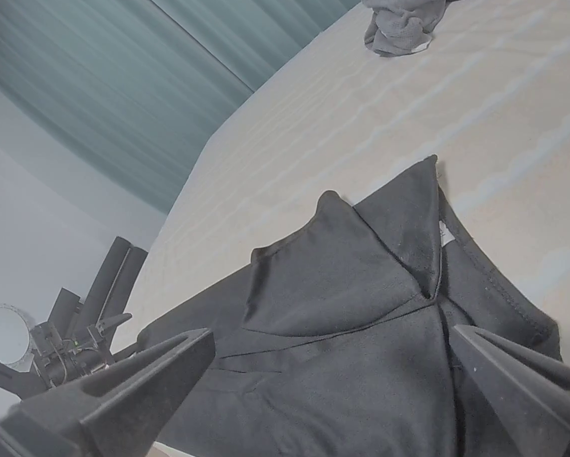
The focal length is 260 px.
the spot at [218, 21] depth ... 126.0 cm
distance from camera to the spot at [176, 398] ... 7.2 cm
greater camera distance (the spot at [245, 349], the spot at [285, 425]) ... the spot at [245, 349]
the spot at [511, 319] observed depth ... 10.6 cm
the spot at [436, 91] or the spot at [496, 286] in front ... the spot at [496, 286]
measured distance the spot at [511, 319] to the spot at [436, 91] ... 25.0 cm
